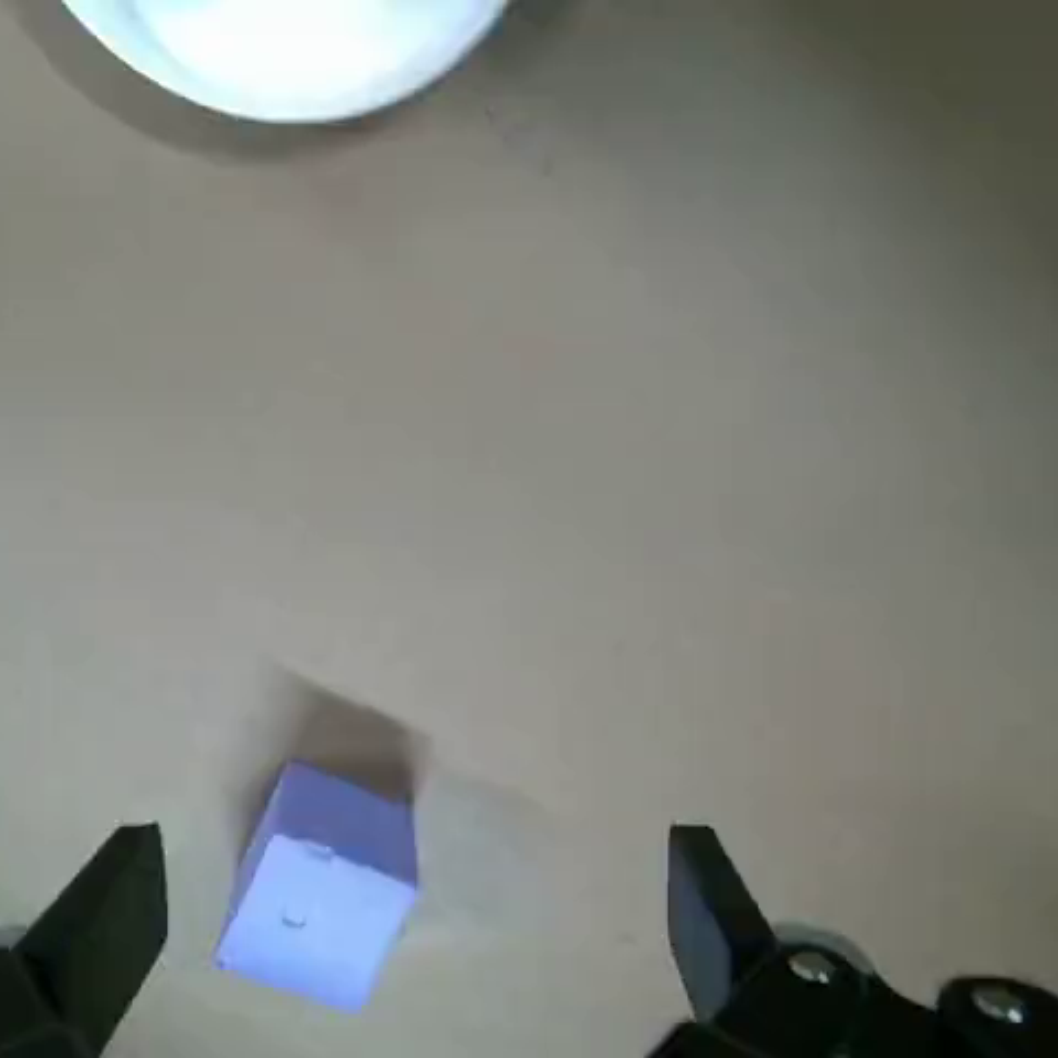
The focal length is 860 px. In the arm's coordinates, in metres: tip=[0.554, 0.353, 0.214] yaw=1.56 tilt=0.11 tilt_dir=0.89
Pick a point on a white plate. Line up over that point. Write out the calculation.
White plate: pixel (270, 60)
Where the gripper would land: (409, 575)
Gap right in the image ≈ -0.045 m
Gap up in the image ≈ 0.193 m
Image right, in the arm's axes = (cos(yaw), sin(yaw)) = (cos(1.56), sin(1.56)) = (0.011, 1.000)
Image up, in the arm's axes = (-sin(yaw), cos(yaw)) = (-1.000, 0.011)
Move = gap right · image right + gap up · image up = -0.045 · (0.011, 1.000) + 0.193 · (-1.000, 0.011) = (-0.193, -0.043) m
Target = tip + move = (0.554, 0.353) + (-0.193, -0.043) = (0.361, 0.310) m
Distance to move = √((-0.193)² + (-0.043)²) = 0.198 m
Lined up to begin with (within 0.02 m)? 0.198 ≥ 0.02, so no
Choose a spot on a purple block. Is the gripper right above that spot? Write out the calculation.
Purple block: pixel (327, 876)
Where the gripper would land: (409, 575)
Gap right in the image ≈ -0.032 m
Gap up in the image ≈ -0.091 m
Image right, in the arm's axes = (cos(yaw), sin(yaw)) = (cos(1.56), sin(1.56)) = (0.011, 1.000)
Image up, in the arm's axes = (-sin(yaw), cos(yaw)) = (-1.000, 0.011)
Move = gap right · image right + gap up · image up = -0.032 · (0.011, 1.000) + (-0.091) · (-1.000, 0.011) = (0.091, -0.033) m
Target = tip + move = (0.554, 0.353) + (0.091, -0.033) = (0.645, 0.320) m
Distance to move = √(0.091² + (-0.033)²) = 0.097 m
Lined up (within 0.02 m)? 0.097 ≥ 0.02, so no
